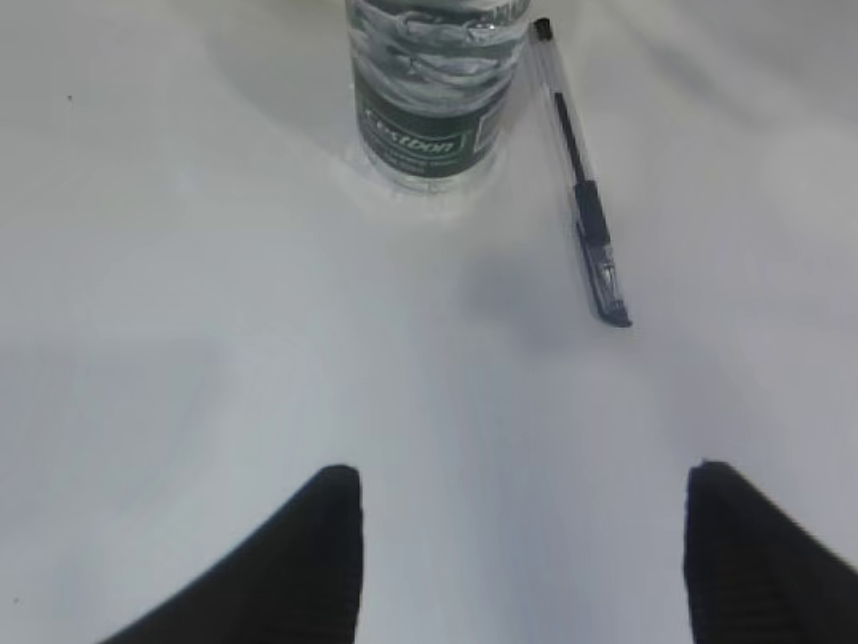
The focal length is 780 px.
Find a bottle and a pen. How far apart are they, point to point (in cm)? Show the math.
Bottle: pixel (438, 23), depth ≈ 23.4 cm
Pen: pixel (591, 222), depth ≈ 34.9 cm
Gap in the image plane ≈ 7.4 cm
Depth gap = 34.9 - 23.4 = 11.5 cm
Total distance = √(gap in the image plane² + depth gap²) = √(7.4² + 11.5²) = 13.7 cm
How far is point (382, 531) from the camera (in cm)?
31.1
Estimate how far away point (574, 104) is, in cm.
36.8
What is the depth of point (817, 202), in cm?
37.4
